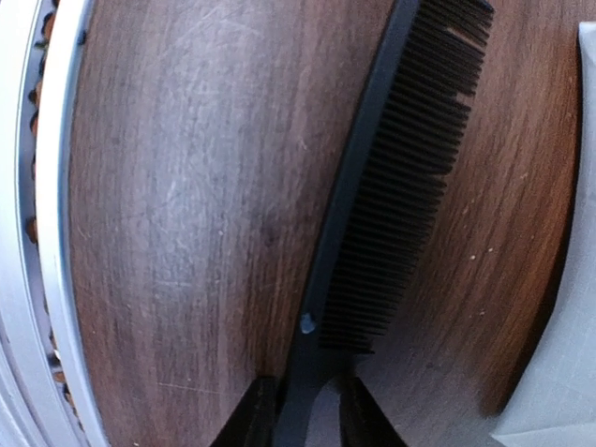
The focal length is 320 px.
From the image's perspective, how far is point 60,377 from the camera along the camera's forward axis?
0.093 m

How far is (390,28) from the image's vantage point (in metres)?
0.061

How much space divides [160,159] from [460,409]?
0.448 feet

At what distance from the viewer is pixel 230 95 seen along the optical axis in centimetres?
6.7

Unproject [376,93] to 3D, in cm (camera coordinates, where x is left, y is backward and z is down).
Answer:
(-1.7, -6.5, -2.9)

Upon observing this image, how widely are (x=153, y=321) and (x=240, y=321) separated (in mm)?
27

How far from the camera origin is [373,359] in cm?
9.0

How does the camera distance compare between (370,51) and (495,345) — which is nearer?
(370,51)

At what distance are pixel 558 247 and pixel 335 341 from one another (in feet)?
0.265

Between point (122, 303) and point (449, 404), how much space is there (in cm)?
12.1

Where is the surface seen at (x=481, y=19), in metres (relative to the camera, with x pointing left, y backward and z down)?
(-0.047, -0.061, -0.053)

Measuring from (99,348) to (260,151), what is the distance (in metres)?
0.085

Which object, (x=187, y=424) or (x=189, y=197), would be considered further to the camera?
(x=187, y=424)

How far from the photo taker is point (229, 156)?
0.071 meters

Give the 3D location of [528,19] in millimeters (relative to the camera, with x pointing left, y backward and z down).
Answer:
(-65, -60, -58)

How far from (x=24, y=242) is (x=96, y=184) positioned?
0.129 feet

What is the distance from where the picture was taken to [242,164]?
0.235 feet

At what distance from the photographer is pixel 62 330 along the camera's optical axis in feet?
0.280

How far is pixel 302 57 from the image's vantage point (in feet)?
0.212

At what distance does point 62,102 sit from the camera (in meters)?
0.065
